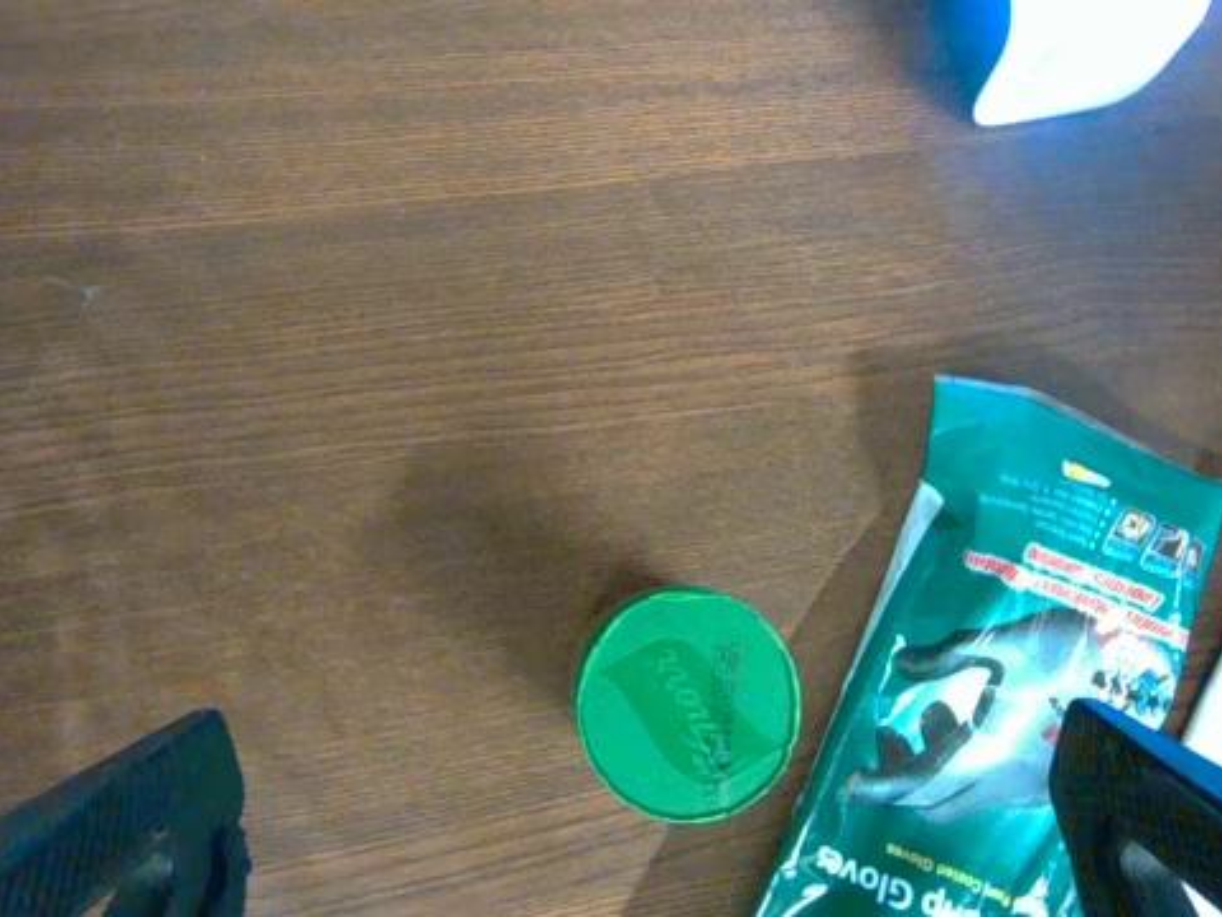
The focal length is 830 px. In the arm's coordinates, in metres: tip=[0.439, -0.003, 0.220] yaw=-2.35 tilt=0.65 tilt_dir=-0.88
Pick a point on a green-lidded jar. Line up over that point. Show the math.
Green-lidded jar: pixel (686, 678)
Going straight down, the gripper lands at: (604, 672)
Offset right in the picture ≈ 0.024 m
Offset up in the picture ≈ -0.002 m
Picture right, in the arm's axes = (cos(yaw), sin(yaw)) = (cos(-2.35), sin(-2.35)) = (-0.703, -0.711)
Picture up, in the arm's axes = (-sin(yaw), cos(yaw)) = (0.711, -0.703)
Move = offset right × picture right + offset up × picture up = 0.024 × (-0.703, -0.711) + (-0.002) × (0.711, -0.703) = (-0.018, -0.016) m
Target = tip + move = (0.439, -0.003) + (-0.018, -0.016) = (0.421, -0.019) m
Distance to move = √((-0.018)² + (-0.016)²) = 0.024 m
Lined up already (within 0.02 m)? 0.024 ≥ 0.02, so no
